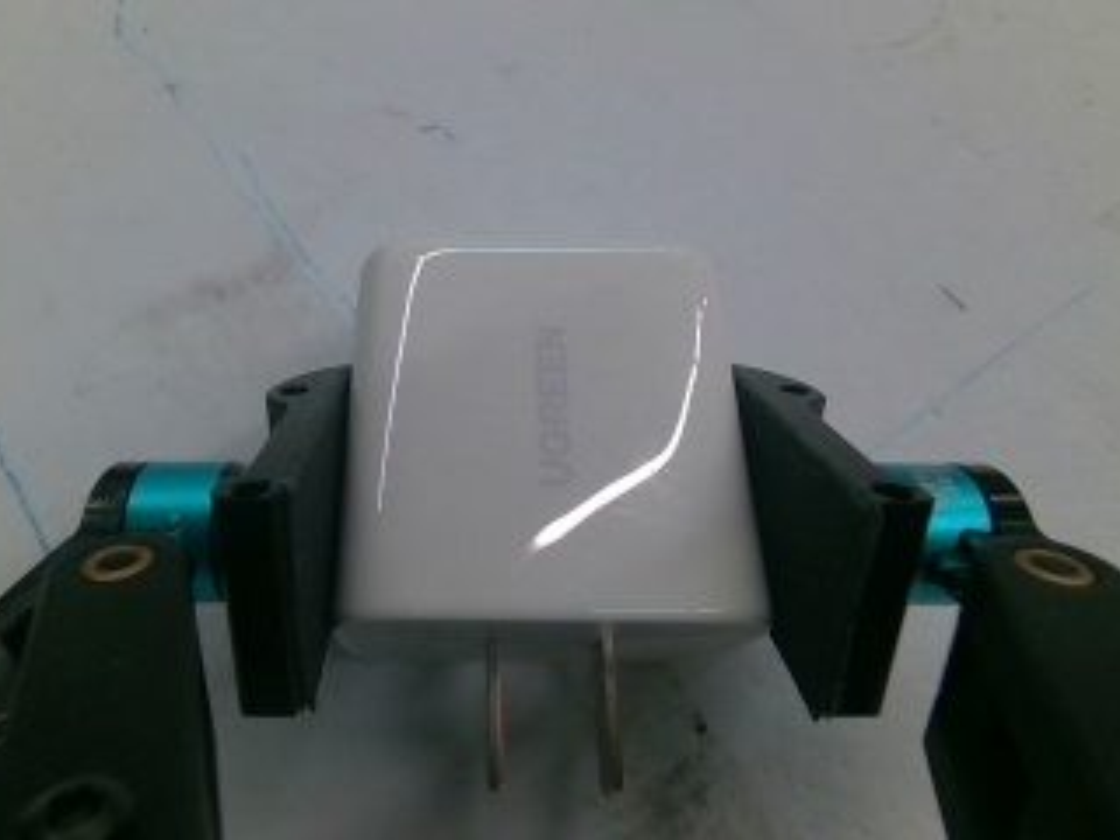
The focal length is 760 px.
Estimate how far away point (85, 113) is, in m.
0.143
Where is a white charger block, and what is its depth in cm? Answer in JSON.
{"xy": [547, 502], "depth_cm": 8.1}
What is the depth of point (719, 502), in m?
0.082
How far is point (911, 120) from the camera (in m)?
0.148
